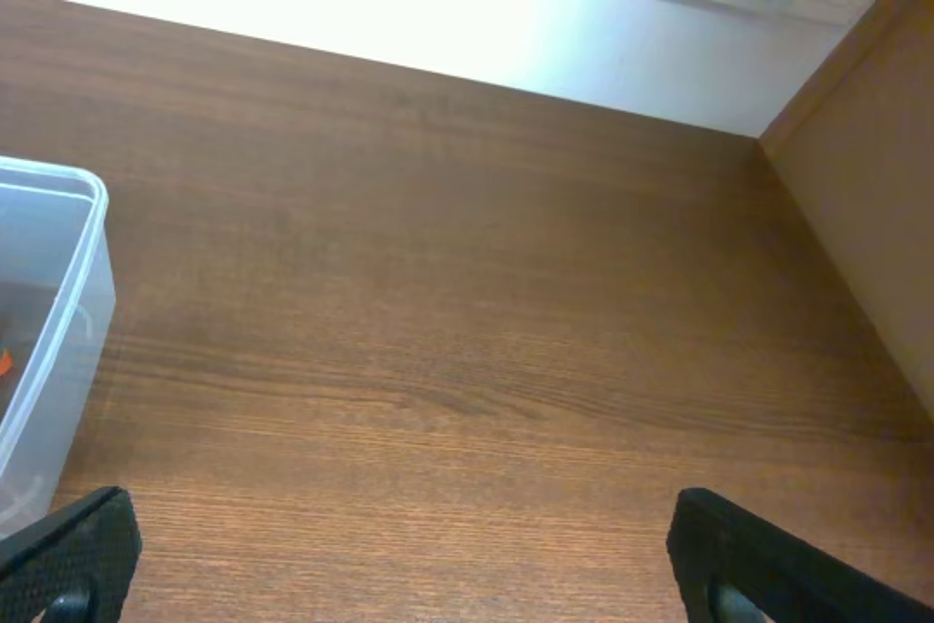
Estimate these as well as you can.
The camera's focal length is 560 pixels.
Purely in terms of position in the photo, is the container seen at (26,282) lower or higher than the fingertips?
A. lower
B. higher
B
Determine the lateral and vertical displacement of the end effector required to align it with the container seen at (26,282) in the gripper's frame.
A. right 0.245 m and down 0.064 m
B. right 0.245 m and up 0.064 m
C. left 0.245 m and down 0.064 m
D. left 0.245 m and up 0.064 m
C
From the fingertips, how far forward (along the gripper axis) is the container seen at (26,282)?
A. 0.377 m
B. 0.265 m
B
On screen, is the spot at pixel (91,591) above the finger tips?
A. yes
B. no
B
